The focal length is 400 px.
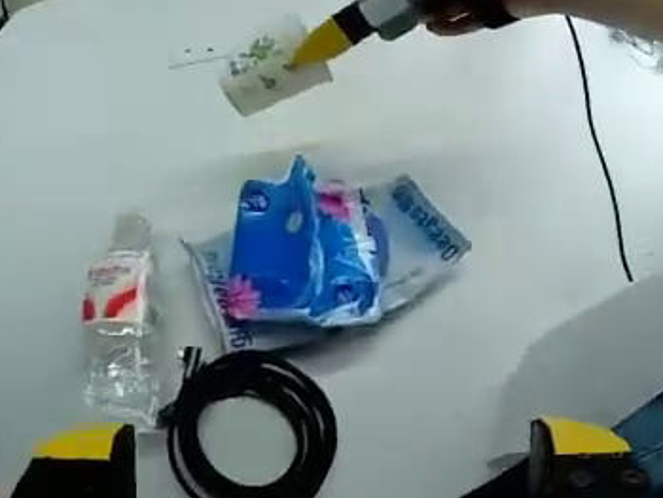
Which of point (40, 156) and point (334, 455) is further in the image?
point (40, 156)

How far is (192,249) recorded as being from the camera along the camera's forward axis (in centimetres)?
29.4

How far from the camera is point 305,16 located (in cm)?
60.4

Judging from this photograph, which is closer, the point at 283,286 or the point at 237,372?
the point at 237,372

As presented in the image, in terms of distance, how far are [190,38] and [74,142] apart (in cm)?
26.3

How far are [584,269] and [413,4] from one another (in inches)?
11.79

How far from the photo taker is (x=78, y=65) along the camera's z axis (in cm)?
48.8

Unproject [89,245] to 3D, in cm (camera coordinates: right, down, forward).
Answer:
(-21.7, -0.4, 31.4)

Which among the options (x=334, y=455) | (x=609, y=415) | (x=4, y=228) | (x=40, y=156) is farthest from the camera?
(x=40, y=156)

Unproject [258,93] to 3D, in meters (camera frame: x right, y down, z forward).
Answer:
(-0.059, -0.125, 0.302)

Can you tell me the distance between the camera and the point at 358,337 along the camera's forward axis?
0.29 meters

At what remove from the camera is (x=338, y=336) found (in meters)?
0.29

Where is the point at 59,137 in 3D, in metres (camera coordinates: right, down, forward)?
(-0.331, -0.137, 0.392)

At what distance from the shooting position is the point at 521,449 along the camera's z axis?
0.25m

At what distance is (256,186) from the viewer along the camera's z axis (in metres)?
0.33

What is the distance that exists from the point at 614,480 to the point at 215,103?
0.48m

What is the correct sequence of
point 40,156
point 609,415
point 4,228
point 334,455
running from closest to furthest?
point 334,455 < point 609,415 < point 4,228 < point 40,156

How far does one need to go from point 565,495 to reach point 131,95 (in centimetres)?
54.8

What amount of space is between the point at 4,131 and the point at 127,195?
0.924 feet

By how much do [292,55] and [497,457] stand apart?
0.34 m

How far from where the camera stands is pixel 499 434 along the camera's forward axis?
255 millimetres

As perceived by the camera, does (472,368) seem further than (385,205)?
No

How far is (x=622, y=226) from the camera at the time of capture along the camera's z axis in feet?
1.29
